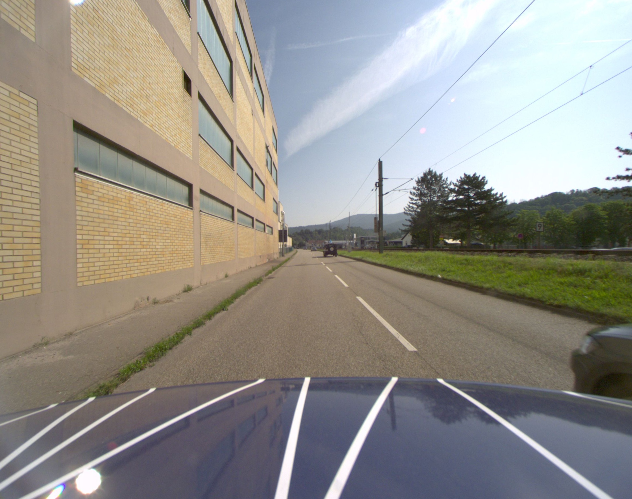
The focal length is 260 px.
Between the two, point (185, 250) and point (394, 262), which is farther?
point (394, 262)

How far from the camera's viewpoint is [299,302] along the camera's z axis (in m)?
7.79

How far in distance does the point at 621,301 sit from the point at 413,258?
11.6 m

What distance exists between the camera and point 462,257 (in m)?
12.6

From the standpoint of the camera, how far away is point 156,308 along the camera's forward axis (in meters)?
6.67

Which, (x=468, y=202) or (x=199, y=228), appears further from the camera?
(x=468, y=202)

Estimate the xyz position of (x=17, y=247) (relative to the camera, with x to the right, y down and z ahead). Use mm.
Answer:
(-4244, -21, 3522)

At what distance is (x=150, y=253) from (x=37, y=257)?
9.25 ft

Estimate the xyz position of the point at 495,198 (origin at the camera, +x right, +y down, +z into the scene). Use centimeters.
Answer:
(2621, -747, 3857)

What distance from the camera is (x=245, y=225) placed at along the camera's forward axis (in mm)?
17181

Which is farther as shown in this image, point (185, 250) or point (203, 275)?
point (203, 275)

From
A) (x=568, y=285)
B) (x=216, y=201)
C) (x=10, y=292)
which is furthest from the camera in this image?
(x=216, y=201)

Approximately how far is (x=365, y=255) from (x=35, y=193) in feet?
84.9

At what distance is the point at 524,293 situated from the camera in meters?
6.87

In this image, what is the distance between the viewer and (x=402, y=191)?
26.3 m

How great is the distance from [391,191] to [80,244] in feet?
83.7

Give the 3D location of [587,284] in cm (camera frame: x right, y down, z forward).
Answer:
(634, 83, 626)

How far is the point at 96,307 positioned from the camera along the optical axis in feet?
16.0

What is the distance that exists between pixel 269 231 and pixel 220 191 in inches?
626

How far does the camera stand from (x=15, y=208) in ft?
11.5

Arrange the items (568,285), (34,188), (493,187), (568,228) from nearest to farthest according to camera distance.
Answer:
(34,188) → (568,285) → (493,187) → (568,228)

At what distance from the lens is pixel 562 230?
63.0 metres

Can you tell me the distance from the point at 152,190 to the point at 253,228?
493 inches
